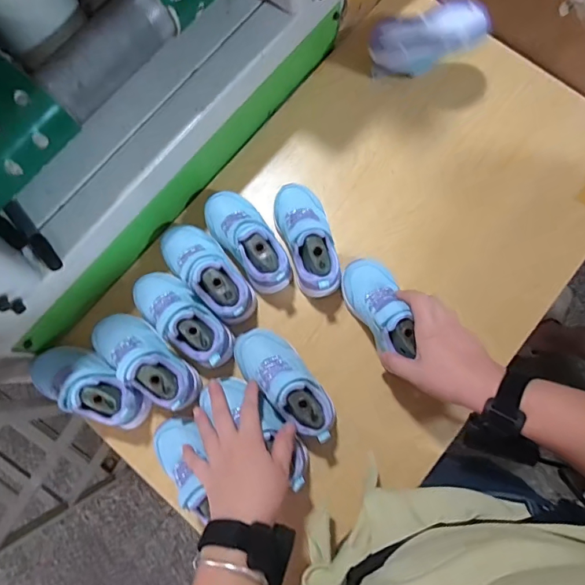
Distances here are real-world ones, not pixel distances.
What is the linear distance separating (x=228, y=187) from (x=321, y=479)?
414mm

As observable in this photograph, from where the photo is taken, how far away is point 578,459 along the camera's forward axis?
15.13 inches

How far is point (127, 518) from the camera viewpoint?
4.207 ft

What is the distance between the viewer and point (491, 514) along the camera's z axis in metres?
0.400

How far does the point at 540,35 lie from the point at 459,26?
0.153m

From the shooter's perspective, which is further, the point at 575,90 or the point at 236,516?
the point at 575,90

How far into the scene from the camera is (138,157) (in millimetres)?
496

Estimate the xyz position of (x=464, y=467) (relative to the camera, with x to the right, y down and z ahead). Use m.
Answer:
(0.213, 0.216, 0.548)

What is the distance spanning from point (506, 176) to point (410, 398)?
35.6cm

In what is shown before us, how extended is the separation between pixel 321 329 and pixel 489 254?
10.91 inches

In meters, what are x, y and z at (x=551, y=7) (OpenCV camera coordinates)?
(0.349, -0.385, 0.575)

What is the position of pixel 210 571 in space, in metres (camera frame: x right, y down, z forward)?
(-0.070, 0.234, 0.373)

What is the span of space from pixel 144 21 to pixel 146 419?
1.497 feet

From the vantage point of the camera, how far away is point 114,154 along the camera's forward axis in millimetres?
498

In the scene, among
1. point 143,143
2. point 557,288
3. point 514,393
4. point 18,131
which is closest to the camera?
point 18,131

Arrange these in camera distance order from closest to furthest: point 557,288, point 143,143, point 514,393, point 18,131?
point 18,131
point 514,393
point 143,143
point 557,288

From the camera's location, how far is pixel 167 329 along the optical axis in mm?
514

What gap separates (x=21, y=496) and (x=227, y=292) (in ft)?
1.761

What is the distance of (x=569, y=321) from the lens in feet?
4.447

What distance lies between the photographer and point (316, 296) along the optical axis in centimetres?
58.8

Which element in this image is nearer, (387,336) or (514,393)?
(514,393)

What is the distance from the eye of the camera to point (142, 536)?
128.0cm

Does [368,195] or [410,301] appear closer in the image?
[410,301]
